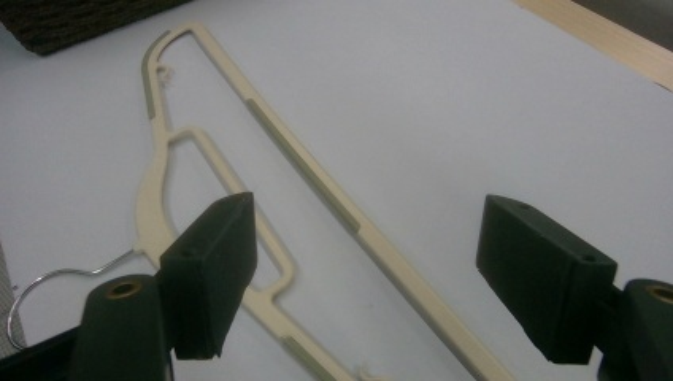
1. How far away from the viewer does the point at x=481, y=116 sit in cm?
28 centimetres
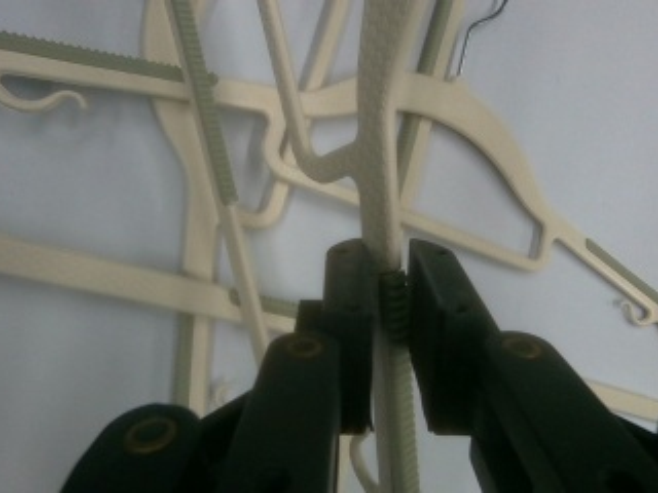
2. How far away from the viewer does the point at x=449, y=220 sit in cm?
21 centimetres
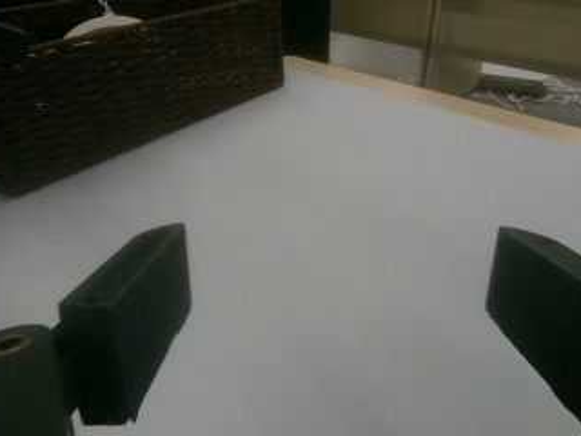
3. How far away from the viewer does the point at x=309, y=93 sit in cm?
55 centimetres
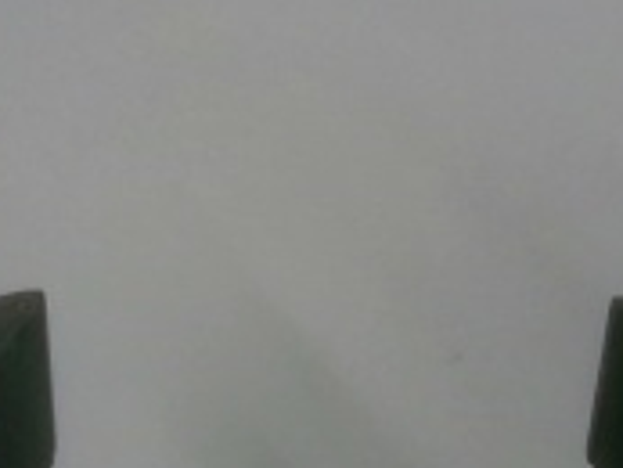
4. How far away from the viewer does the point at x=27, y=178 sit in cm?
21 centimetres
